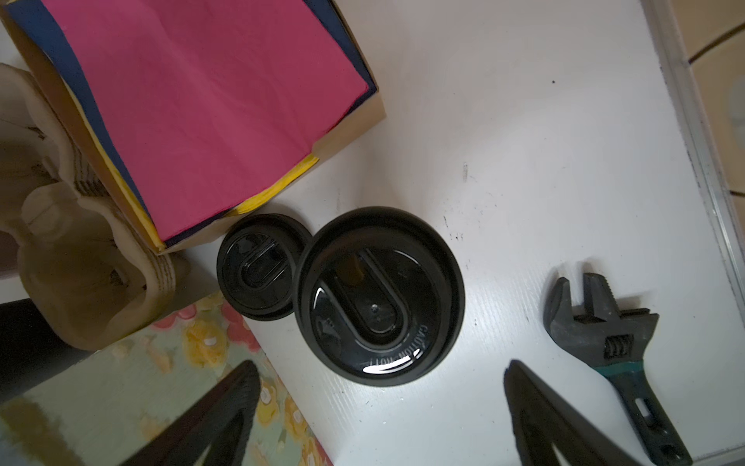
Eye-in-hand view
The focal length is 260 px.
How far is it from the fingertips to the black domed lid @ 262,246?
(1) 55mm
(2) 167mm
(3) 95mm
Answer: 2
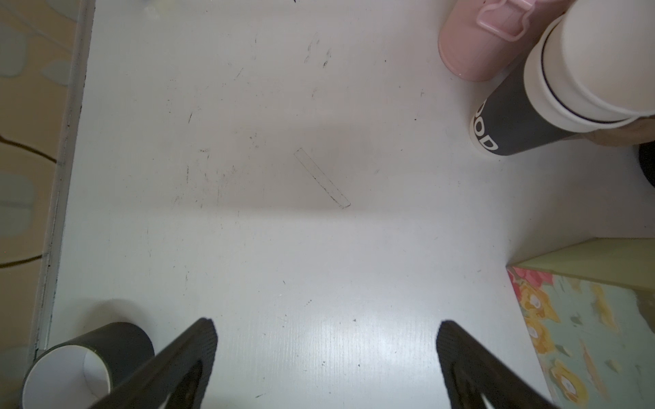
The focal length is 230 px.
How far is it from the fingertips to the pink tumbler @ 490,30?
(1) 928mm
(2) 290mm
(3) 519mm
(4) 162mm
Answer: 2
